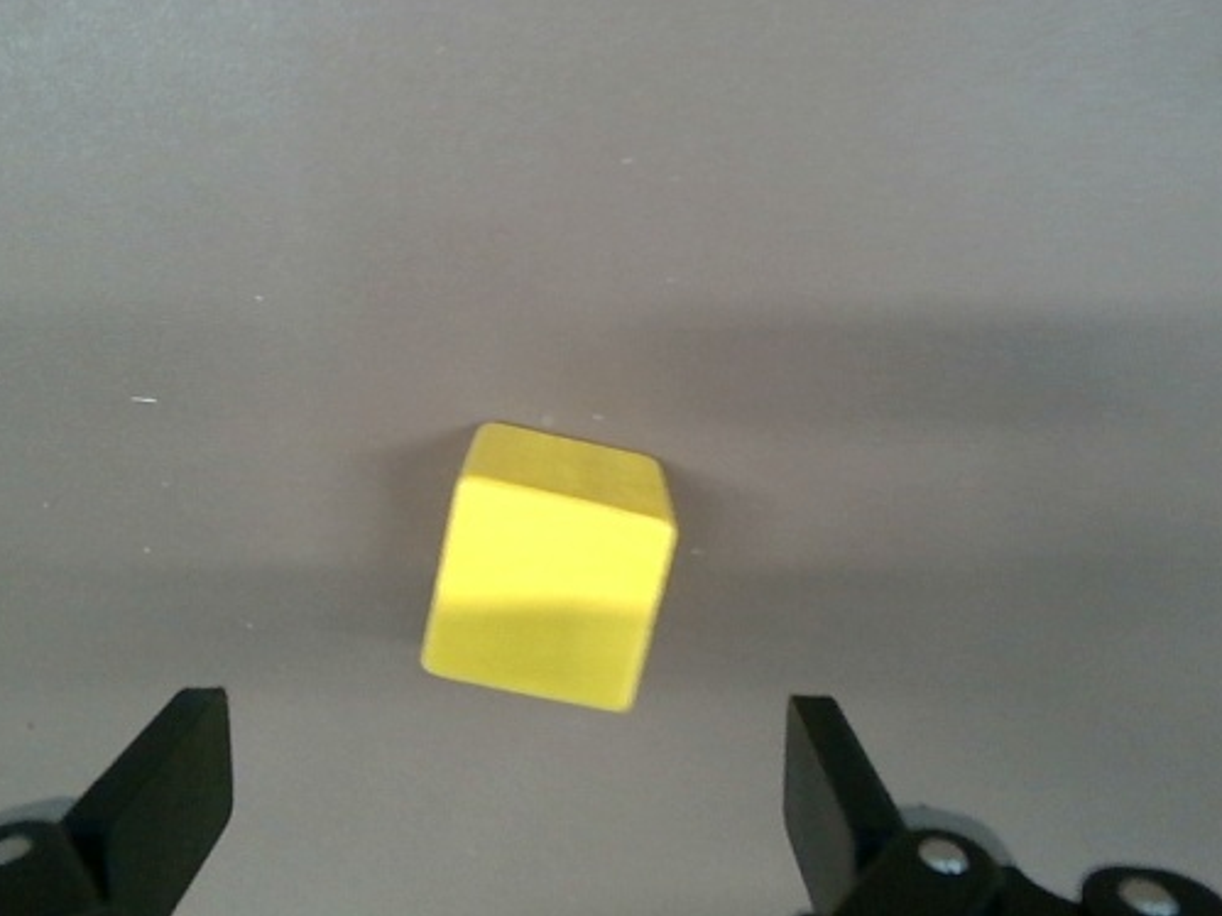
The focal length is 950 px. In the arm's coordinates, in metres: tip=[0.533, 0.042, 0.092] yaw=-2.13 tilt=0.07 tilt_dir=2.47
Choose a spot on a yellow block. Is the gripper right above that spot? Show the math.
Yellow block: pixel (552, 566)
Where the gripper would land: (530, 598)
Error right in the image ~ 0.006 m
Error up in the image ~ 0.008 m
Image right, in the arm's axes = (cos(yaw), sin(yaw)) = (cos(-2.13), sin(-2.13)) = (-0.531, -0.848)
Image up, in the arm's axes = (-sin(yaw), cos(yaw)) = (0.848, -0.531)
Move = error right * image right + error up * image up = 0.006 * (-0.531, -0.848) + 0.008 * (0.848, -0.531) = (0.004, -0.009) m
Target = tip + move = (0.533, 0.042) + (0.004, -0.009) = (0.537, 0.033) m
Length of the move = sqrt(0.004**2 + (-0.009)**2) = 0.010 m
Lined up (within 0.02 m)? 0.010 < 0.02, so yes
